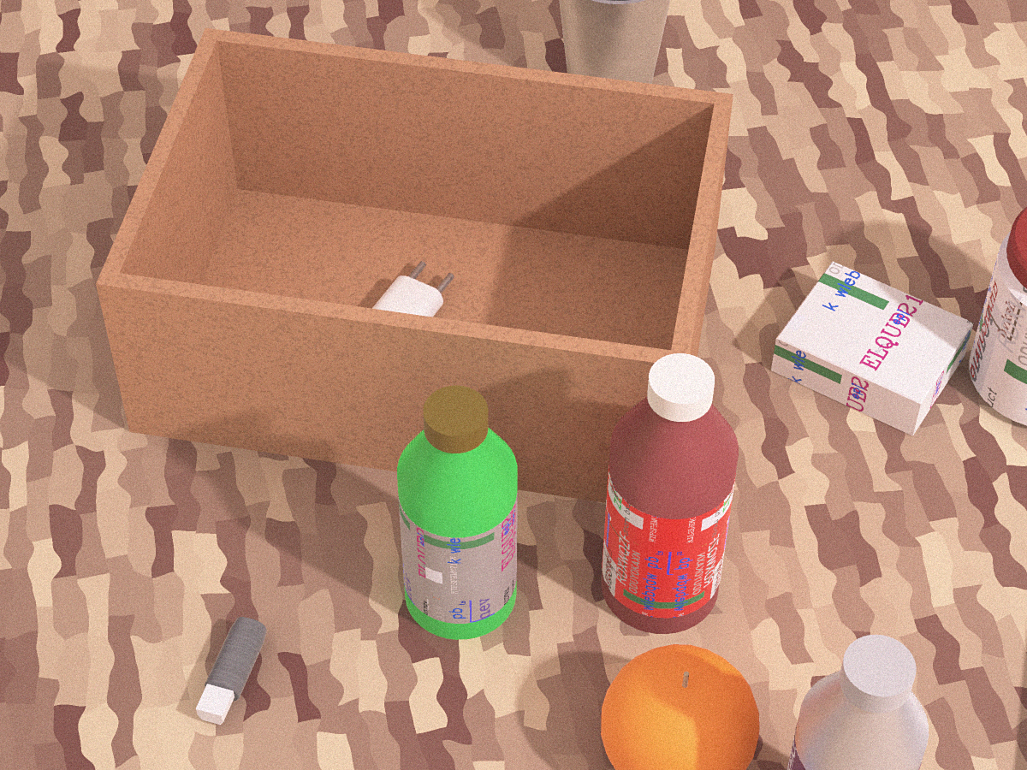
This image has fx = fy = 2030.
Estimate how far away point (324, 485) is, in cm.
109.1
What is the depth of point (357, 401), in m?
1.056
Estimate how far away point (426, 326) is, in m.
1.004
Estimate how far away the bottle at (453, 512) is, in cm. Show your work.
True size ≈ 5.6 cm
Opposite edges: (400, 512), (516, 512)
Size in pixels = 516 - 400 = 116 px
Distance = focal length × true size / size in pixels = 2030 × 5.6 / 116 = 98.0 cm
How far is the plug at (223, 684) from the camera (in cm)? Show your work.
True size ≈ 5.7 cm
Opposite edges: (208, 720), (253, 620)
Size in pixels = √((253 - 208)² + (720 - 620)²) = 110 px
Distance = focal length × true size / size in pixels = 2030 × 5.7 / 110 = 105.2 cm
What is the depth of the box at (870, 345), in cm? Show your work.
True size ≈ 9.1 cm
Opposite edges: (796, 311), (947, 381)
Size in pixels = √((947 - 796)² + (381 - 311)²) = 166 px
Distance = focal length × true size / size in pixels = 2030 × 9.1 / 166 = 111.3 cm
